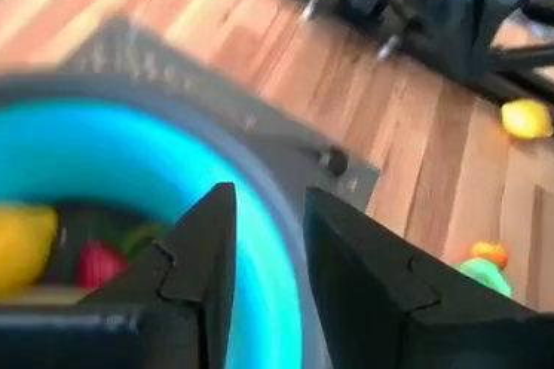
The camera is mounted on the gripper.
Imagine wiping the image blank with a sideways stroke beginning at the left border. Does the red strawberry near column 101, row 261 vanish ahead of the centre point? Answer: Yes
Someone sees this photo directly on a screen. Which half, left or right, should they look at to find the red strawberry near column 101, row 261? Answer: Left
